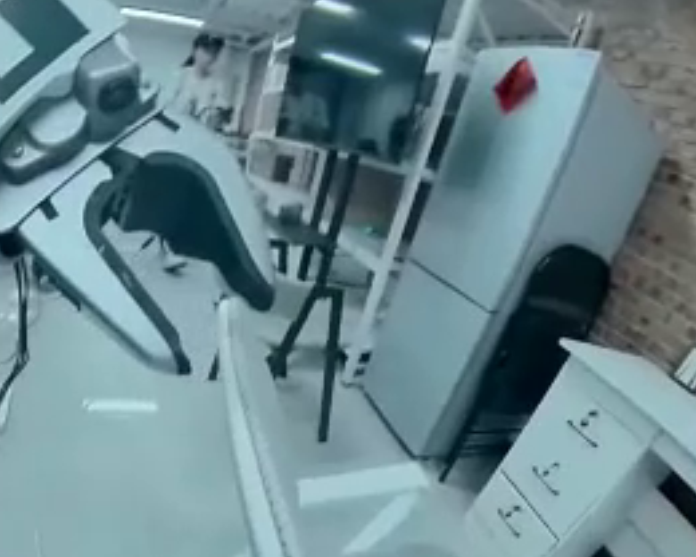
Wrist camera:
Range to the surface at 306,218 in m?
2.44
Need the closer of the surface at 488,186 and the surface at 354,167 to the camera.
surface at 488,186
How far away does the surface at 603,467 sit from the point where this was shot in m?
0.87
